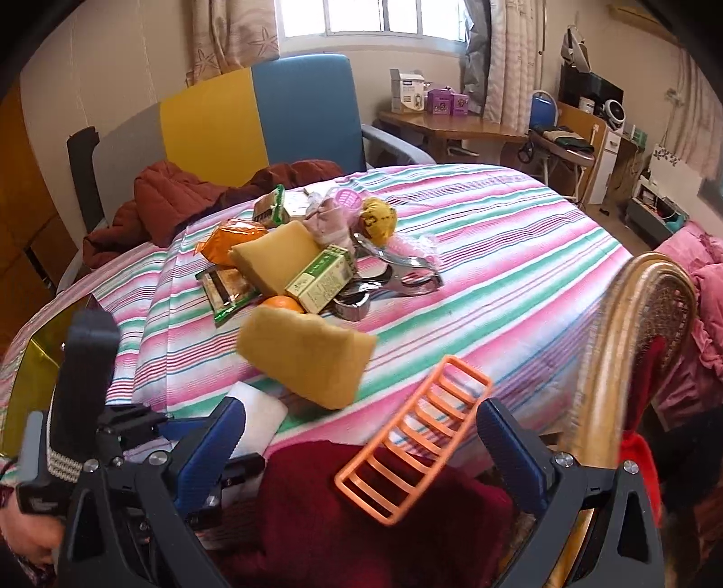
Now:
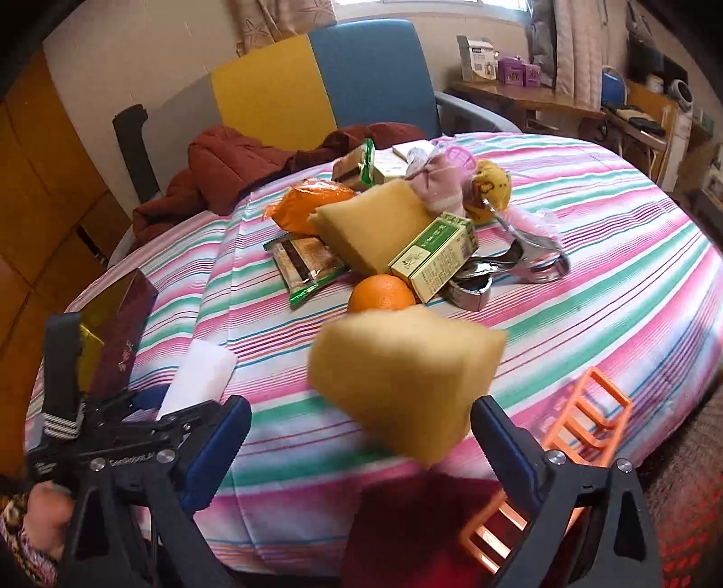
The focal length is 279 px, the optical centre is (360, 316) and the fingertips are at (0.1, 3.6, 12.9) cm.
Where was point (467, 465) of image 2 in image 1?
[345, 435]
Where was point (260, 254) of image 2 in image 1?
[192, 283]
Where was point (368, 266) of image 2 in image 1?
[270, 289]
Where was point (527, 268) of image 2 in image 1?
[403, 284]
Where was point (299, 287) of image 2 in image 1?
[221, 308]
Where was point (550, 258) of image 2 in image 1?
[427, 275]
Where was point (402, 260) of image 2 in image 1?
[294, 284]
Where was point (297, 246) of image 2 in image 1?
[221, 275]
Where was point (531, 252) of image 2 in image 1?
[401, 271]
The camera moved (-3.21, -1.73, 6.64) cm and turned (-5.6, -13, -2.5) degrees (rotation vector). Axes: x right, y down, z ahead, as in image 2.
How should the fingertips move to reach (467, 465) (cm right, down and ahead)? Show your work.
In image 1: (345, 435)
Lens distortion: too large to triangulate
Depth by eye ≈ 14.5 cm
Right of the camera ≈ 6.6 cm
Down from the camera ≈ 9.2 cm
From the fingertips = (right, down, depth) - fingertips = (6.6, 9.2, 14.5) - (0.1, 3.6, 12.9) = (6.5, 5.6, 1.6) cm
Is that point where the fingertips would close? no
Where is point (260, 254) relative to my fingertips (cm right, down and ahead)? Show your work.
In image 1: (192, 283)
Lens distortion: too large to triangulate
Depth by eye ≈ 31.5 cm
Right of the camera ≈ -12.1 cm
Down from the camera ≈ -7.4 cm
From the fingertips = (right, down, depth) - fingertips = (-12.1, -7.4, 31.5) - (0.1, 3.6, 12.9) = (-12.2, -11.0, 18.6) cm
Is that point where the fingertips would close? no
